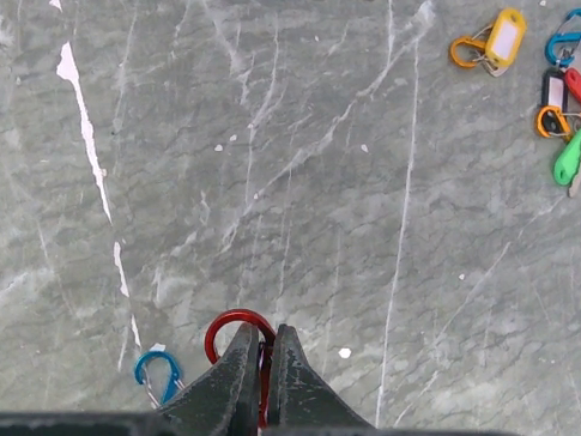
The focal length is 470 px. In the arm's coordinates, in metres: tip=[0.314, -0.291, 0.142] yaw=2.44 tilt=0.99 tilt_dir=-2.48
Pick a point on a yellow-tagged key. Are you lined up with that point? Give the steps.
Yellow-tagged key: at (509, 29)
Where the gripper would land if lowered vertically: (231, 330)
Gap right in the picture ~ 0.190 m
Gap up in the picture ~ 0.208 m
Picture right, in the arm's axes = (cos(yaw), sin(yaw)) = (cos(2.44), sin(2.44)) = (-0.764, 0.645)
Picture up, in the arm's axes = (-sin(yaw), cos(yaw)) = (-0.645, -0.764)
Move = gap right * picture right + gap up * picture up = 0.190 * (-0.764, 0.645) + 0.208 * (-0.645, -0.764) = (-0.279, -0.036) m
Target = tip + move = (0.314, -0.291) + (-0.279, -0.036) = (0.035, -0.327) m
Distance to move = sqrt((-0.279)**2 + (-0.036)**2) = 0.281 m
Lined up (within 0.02 m)? 0.281 >= 0.02, so no
